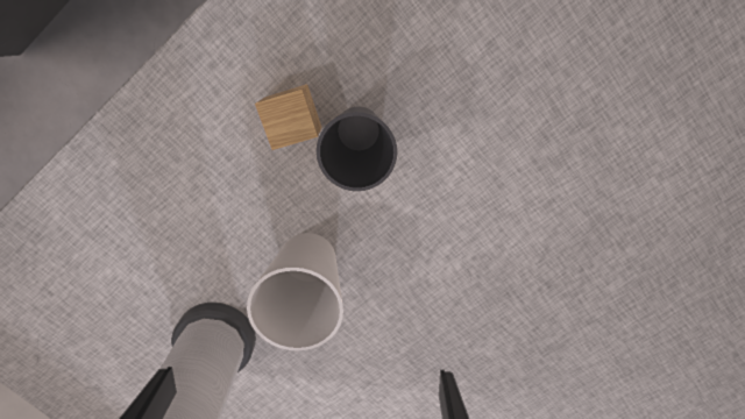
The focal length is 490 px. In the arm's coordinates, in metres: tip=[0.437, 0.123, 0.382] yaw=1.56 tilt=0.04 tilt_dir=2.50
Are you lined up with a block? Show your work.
Block: pixel (289, 116)
Going straight down, the gripper lands at: (348, 133)
Error right in the image ≈ -0.051 m
Error up in the image ≈ 0.022 m
Image right, in the arm's axes = (cos(yaw), sin(yaw)) = (cos(1.56), sin(1.56)) = (0.011, 1.000)
Image up, in the arm's axes = (-sin(yaw), cos(yaw)) = (-1.000, 0.011)
Move = error right × image right + error up × image up = -0.051 × (0.011, 1.000) + 0.022 × (-1.000, 0.011) = (-0.023, -0.051) m
New position = tip + move = (0.437, 0.123) + (-0.023, -0.051) = (0.414, 0.072) m
Distance to move = √((-0.023)² + (-0.051)²) = 0.056 m
Lined up (within 0.02 m)? 0.056 ≥ 0.02, so no
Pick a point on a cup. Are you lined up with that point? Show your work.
Cup: pixel (356, 150)
Going straight down, the gripper lands at: (348, 133)
Error right in the image ≈ 0.007 m
Error up in the image ≈ -0.017 m
Image right, in the arm's axes = (cos(yaw), sin(yaw)) = (cos(1.56), sin(1.56)) = (0.011, 1.000)
Image up, in the arm's axes = (-sin(yaw), cos(yaw)) = (-1.000, 0.011)
Move = error right × image right + error up × image up = 0.007 × (0.011, 1.000) + (-0.017) × (-1.000, 0.011) = (0.017, 0.007) m
New position = tip + move = (0.437, 0.123) + (0.017, 0.007) = (0.454, 0.130) m
Distance to move = √(0.017² + 0.007²) = 0.018 m
Lined up (within 0.02 m)? 0.018 < 0.02, so yes
